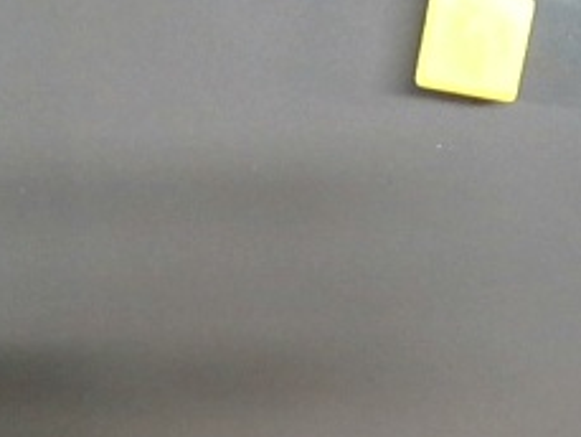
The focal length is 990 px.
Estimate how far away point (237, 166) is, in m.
0.53
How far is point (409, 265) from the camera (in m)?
0.55
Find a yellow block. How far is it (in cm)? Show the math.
Pixel: (478, 41)
Endpoints: (416, 32), (526, 52)
Apparent size = √((526 - 416)² + (52 - 32)²) = 112 px
Actual size ≈ 5.4 cm
Depth = focal length × actual size / apparent size = 990 × 5.4 / 112 = 47.7 cm
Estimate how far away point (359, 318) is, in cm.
55.4
